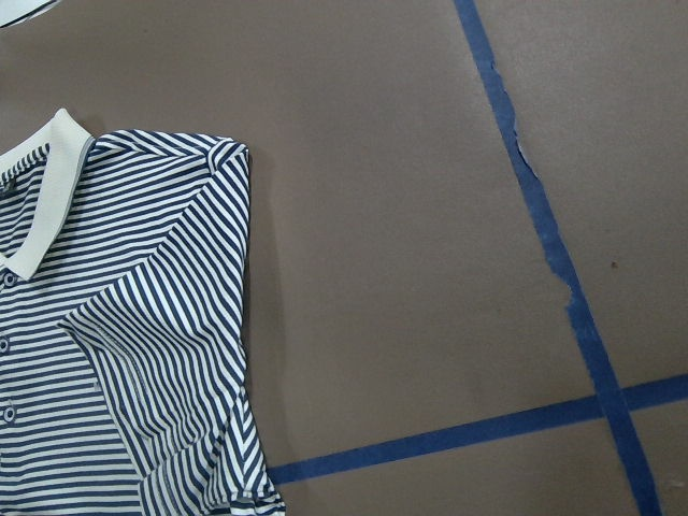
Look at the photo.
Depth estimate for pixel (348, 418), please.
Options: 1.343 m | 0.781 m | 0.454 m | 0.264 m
0.264 m
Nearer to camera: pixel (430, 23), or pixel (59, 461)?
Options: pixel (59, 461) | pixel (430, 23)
pixel (430, 23)
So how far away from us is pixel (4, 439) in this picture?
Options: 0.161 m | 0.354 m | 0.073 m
0.354 m
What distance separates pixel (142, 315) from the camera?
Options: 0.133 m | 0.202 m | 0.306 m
0.306 m
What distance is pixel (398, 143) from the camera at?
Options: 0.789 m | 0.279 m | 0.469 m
0.279 m
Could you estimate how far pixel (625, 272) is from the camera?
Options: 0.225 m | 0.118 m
0.225 m
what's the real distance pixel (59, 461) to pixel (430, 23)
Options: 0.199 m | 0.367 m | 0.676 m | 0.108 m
0.367 m
